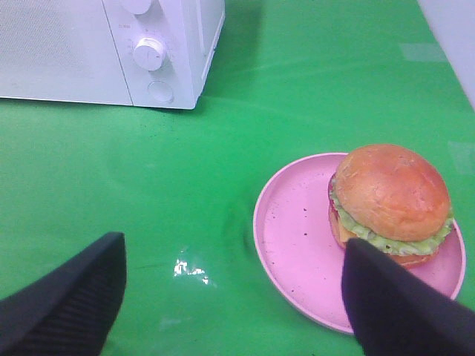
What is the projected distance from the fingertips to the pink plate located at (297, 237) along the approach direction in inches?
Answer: 10.4 inches
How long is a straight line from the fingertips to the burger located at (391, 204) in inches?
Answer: 10.1 inches
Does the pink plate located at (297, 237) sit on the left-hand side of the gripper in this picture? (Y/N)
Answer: N
